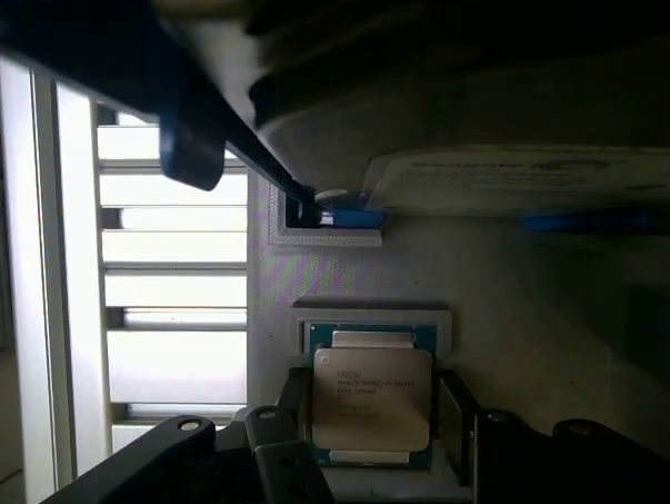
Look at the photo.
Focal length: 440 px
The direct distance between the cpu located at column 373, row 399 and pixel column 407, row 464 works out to 0.030 metres.
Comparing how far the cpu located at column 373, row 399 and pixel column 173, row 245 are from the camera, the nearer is the cpu located at column 373, row 399.
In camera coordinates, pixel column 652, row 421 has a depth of 0.164 metres.
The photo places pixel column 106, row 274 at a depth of 0.175 metres.
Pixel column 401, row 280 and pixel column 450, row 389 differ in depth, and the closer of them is pixel column 450, row 389.
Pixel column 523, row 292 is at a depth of 0.163 metres.
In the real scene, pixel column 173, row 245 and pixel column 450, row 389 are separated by 0.116 metres, point to point.
